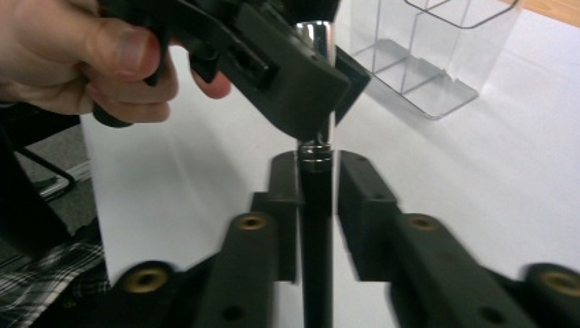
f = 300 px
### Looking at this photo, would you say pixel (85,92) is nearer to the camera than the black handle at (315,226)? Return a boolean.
false

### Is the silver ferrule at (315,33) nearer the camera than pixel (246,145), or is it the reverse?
silver ferrule at (315,33)

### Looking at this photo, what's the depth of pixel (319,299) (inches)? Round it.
4

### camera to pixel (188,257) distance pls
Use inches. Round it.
9

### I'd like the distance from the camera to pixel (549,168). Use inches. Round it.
9

